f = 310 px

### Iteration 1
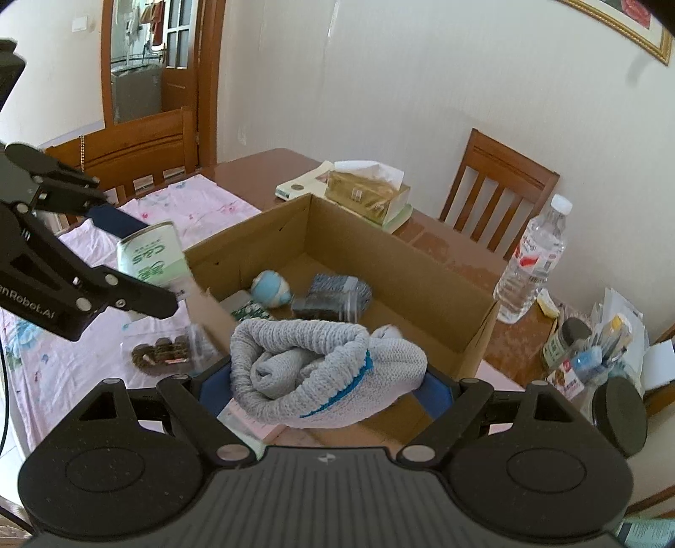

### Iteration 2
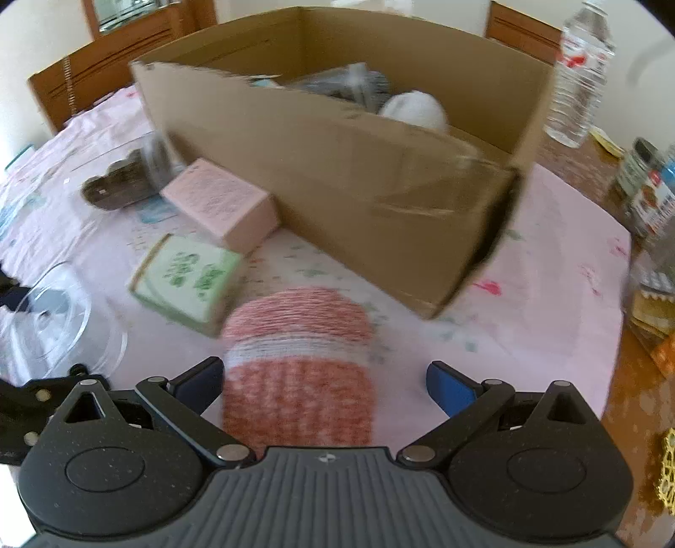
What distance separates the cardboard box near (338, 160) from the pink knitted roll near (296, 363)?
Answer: About 3.1 inches
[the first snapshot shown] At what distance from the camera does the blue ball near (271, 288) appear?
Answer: About 14.7 inches
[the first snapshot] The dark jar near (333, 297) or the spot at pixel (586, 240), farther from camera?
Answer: The spot at pixel (586, 240)
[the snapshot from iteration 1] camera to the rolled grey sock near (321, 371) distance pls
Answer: About 4.1 inches
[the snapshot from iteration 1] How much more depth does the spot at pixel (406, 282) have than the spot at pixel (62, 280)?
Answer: About 11.7 inches
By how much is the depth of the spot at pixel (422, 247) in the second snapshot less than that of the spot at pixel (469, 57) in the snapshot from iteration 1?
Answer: 29.9 inches
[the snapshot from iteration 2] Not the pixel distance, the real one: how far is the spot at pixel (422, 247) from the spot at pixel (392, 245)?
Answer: About 0.6 inches
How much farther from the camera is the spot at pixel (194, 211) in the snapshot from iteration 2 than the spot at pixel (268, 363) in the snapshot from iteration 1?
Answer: 2.4 inches
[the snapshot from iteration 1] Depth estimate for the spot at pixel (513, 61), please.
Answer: About 30.8 inches
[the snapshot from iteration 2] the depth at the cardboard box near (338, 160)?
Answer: About 4.6 inches
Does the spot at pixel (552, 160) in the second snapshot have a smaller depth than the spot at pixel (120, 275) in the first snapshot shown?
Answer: No
